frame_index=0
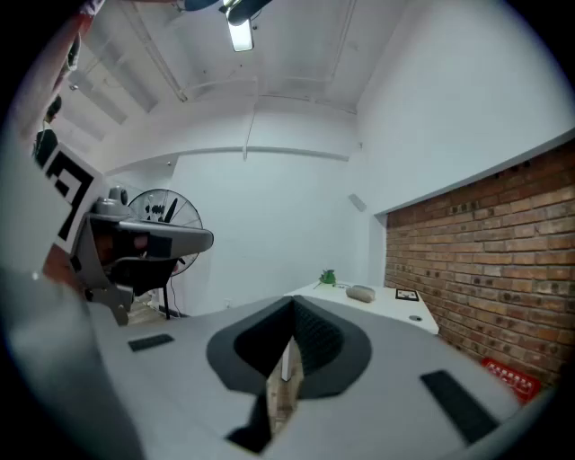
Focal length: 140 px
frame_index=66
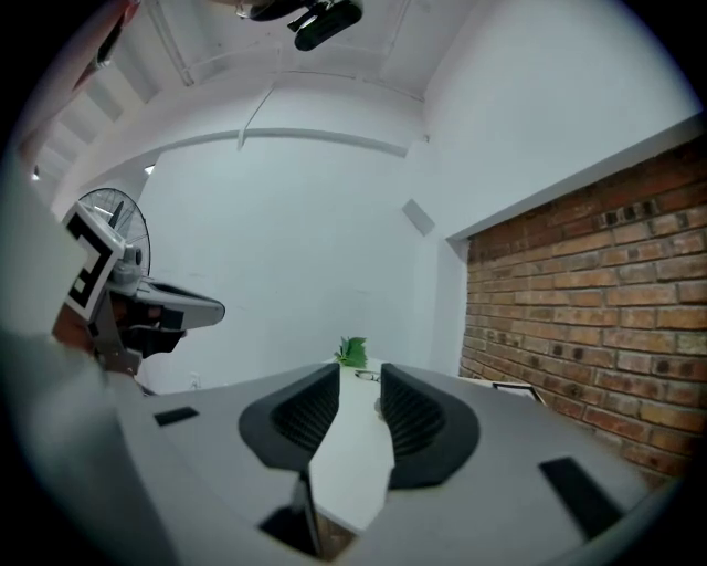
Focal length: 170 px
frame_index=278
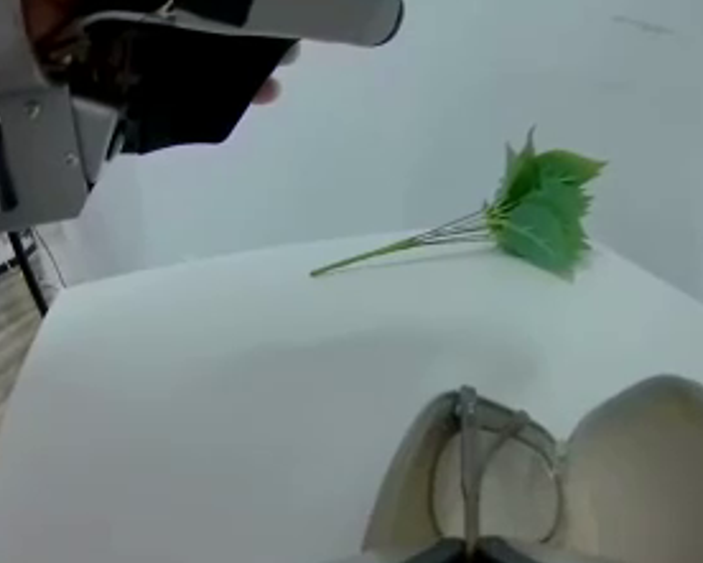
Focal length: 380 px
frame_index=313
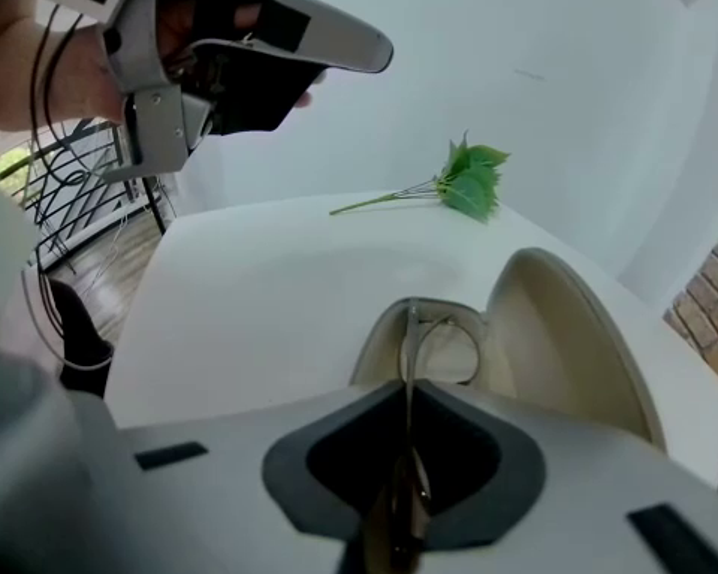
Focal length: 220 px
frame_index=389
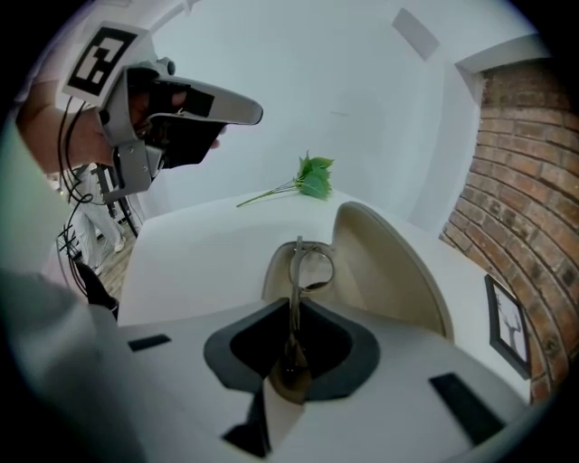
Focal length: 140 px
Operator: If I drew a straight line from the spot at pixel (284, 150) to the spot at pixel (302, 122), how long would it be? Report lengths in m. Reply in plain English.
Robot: 0.16 meters
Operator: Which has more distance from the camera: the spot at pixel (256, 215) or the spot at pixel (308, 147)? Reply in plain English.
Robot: The spot at pixel (308, 147).
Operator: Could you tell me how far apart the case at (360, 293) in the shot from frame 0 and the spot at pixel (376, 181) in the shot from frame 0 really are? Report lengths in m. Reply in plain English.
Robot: About 1.10 meters, straight-line.
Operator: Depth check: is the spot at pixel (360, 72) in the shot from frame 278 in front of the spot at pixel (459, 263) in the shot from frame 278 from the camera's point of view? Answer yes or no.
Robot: no
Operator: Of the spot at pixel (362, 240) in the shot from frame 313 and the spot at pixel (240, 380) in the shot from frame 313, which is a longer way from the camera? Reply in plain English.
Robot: The spot at pixel (362, 240) in the shot from frame 313 is further away.
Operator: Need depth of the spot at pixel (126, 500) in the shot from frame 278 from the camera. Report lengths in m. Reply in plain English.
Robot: Roughly 0.18 meters from the viewpoint.
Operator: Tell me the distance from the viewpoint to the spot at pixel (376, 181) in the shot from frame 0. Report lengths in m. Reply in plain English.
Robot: I'd say 1.21 meters.
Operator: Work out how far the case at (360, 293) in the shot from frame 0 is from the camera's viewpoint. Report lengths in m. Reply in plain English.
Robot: About 0.70 meters.
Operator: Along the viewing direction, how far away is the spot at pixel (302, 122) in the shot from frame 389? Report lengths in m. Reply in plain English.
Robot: Somewhere near 0.52 meters.
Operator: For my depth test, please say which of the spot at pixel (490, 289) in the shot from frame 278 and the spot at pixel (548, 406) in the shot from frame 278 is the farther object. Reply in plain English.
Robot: The spot at pixel (490, 289) in the shot from frame 278, by depth.
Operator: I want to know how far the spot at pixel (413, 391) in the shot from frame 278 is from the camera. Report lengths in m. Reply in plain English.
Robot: 0.23 meters or so.
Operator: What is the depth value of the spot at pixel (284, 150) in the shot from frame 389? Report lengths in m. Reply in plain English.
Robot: Depth: 0.60 meters.
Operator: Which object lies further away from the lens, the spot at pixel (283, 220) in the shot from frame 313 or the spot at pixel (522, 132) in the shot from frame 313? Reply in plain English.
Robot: The more distant is the spot at pixel (522, 132) in the shot from frame 313.
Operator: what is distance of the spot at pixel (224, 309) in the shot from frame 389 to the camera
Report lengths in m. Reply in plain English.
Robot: Somewhere near 0.13 meters.
